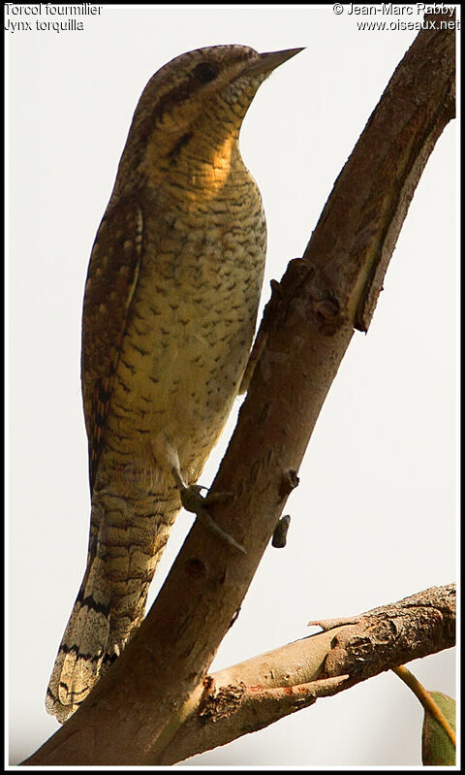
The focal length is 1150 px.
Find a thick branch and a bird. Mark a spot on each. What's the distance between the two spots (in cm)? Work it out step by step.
Thick branch: pixel (268, 426), depth ≈ 24.8 cm
Bird: pixel (162, 336), depth ≈ 27.0 cm
Difference across the image ≈ 3.2 cm
Depth difference = 27.0 - 24.8 = 2.2 cm
Total distance = √(difference across the image² + depth difference²) = √(3.2² + 2.2²) = 3.9 cm
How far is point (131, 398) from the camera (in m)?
0.28
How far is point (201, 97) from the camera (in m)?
0.27
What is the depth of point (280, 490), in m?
0.25
